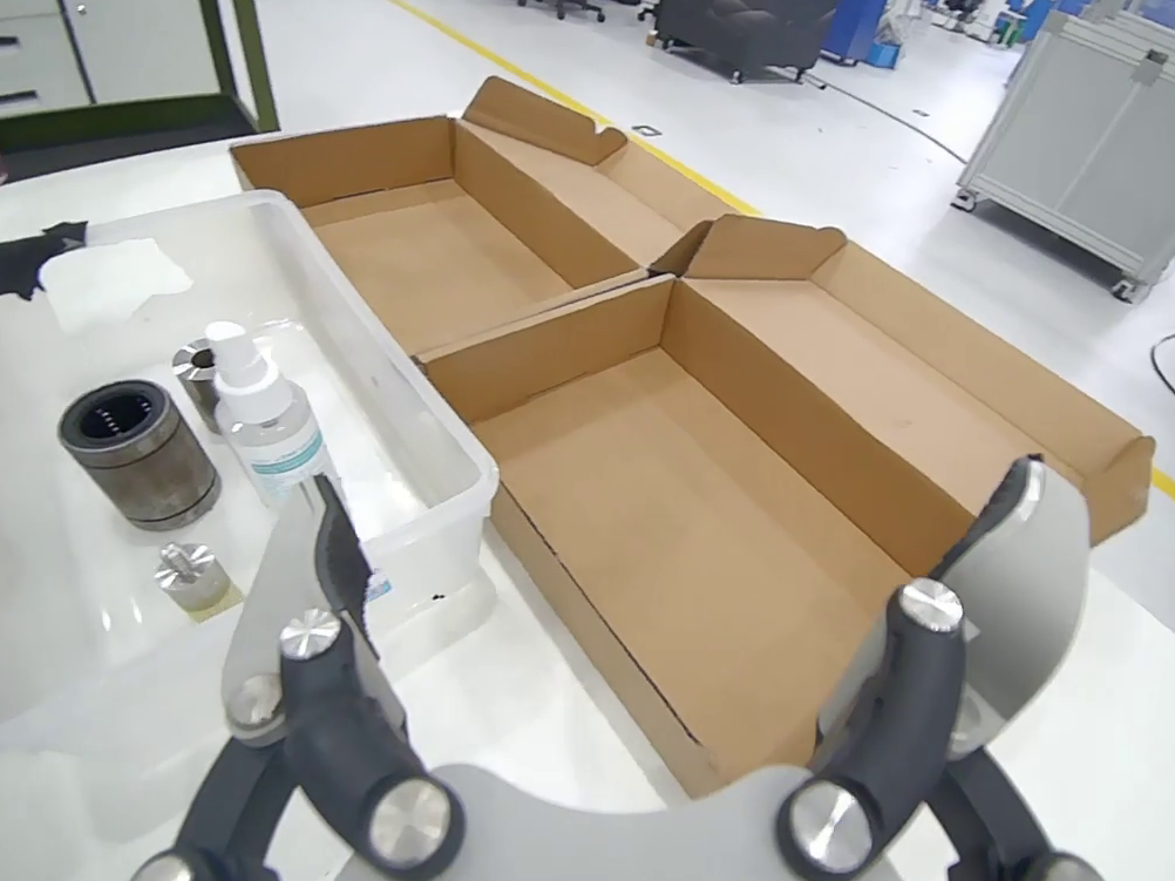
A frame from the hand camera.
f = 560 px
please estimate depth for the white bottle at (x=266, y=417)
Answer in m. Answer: The white bottle at (x=266, y=417) is at a depth of 0.252 m.
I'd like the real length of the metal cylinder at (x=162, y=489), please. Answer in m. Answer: From one end to the other, the metal cylinder at (x=162, y=489) is roughly 0.084 m.
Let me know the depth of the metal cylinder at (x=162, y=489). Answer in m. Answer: The distance between the camera and the metal cylinder at (x=162, y=489) comes out to 0.291 m.
